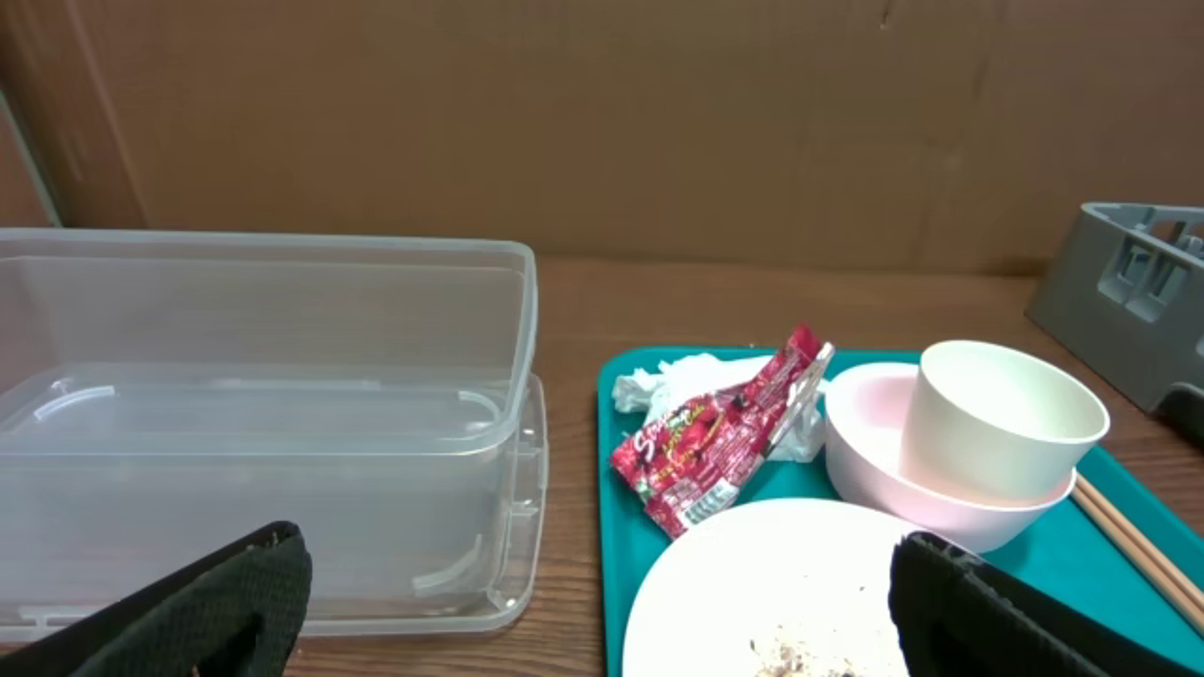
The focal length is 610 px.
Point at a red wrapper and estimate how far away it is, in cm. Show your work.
Location: (691, 457)
Opposite edges: (709, 393), (757, 467)
Size in pixels = √((757 - 709)² + (467 - 393)²) = 88 px
Real size ≈ 4.6 cm
Distance = focal length × real size / size in pixels = 610 × 4.6 / 88 = 31.9 cm
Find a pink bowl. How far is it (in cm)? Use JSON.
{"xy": [868, 397], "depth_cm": 36.1}
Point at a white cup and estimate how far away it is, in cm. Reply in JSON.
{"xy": [1013, 452], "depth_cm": 25.8}
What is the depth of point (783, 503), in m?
0.298
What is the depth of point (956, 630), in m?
0.079
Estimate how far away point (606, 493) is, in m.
0.318
